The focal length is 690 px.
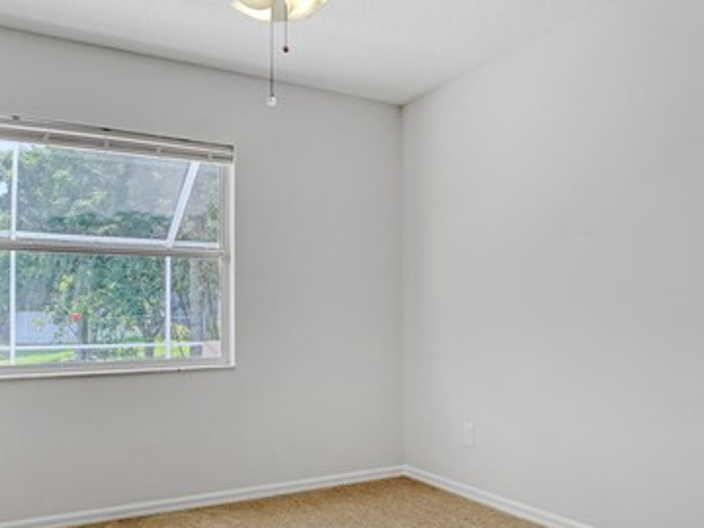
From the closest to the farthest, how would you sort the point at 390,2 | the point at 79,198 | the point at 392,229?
the point at 390,2
the point at 79,198
the point at 392,229

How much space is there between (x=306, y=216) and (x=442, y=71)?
3.62 ft

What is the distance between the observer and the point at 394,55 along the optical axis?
11.6 feet

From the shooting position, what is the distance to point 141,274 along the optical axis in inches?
144

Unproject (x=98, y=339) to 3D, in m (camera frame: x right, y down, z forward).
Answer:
(-1.23, 0.38, 3.55)

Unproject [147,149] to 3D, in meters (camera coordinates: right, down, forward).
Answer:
(-1.01, -0.57, 3.66)

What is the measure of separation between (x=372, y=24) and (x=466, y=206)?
108 centimetres

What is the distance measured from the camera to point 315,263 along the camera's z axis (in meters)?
4.04

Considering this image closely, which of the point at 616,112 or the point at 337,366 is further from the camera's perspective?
the point at 337,366

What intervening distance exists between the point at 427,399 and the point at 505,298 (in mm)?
925

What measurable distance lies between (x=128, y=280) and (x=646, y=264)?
2.49 meters

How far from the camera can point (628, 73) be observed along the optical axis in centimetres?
279

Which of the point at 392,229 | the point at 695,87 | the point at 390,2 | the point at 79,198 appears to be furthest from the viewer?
the point at 392,229

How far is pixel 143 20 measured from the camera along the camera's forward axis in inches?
128

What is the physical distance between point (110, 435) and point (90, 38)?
1888mm

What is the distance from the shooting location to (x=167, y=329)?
3695mm

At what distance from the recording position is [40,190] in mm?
3464

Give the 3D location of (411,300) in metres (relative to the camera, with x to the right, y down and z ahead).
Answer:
(0.37, 0.22, 4.19)

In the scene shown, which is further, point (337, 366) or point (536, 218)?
point (337, 366)

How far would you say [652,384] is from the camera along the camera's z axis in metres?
2.60

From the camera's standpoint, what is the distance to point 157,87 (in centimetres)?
368

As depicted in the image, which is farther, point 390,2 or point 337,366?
point 337,366

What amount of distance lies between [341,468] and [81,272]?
1.76m
